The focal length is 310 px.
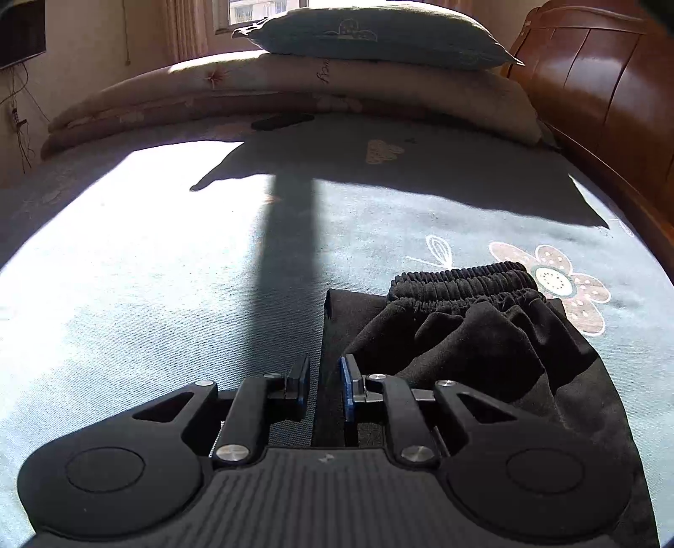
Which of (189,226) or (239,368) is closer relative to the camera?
(239,368)

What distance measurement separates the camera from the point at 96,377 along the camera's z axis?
19.9cm

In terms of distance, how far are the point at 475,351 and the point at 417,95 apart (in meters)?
0.74

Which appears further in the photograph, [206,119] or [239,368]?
[206,119]

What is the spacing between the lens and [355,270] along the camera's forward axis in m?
0.29

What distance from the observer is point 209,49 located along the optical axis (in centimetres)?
186.0

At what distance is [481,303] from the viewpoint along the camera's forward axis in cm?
18.8

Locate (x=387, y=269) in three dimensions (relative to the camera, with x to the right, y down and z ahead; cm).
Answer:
(5.6, -1.6, 28.8)

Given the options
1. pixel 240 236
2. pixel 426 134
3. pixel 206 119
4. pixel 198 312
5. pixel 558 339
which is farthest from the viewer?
pixel 206 119

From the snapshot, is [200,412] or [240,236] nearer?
[200,412]

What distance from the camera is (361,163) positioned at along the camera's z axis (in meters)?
0.48

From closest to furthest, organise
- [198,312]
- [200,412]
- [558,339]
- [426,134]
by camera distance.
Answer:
[200,412]
[558,339]
[198,312]
[426,134]

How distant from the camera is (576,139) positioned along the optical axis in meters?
0.58

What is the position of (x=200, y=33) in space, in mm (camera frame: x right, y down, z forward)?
(-992, -1984, 1694)

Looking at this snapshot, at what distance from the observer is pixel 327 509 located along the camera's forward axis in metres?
0.04

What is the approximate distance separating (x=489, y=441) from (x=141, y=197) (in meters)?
0.53

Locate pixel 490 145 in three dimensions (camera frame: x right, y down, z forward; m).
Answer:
(0.383, -0.332, 0.608)

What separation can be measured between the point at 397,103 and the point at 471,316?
2.413ft

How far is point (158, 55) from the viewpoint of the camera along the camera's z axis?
179.3 cm

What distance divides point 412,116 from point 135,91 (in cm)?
92.6

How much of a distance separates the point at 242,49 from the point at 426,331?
103.51 inches

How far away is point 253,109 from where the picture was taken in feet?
2.54

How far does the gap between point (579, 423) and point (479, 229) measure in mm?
258
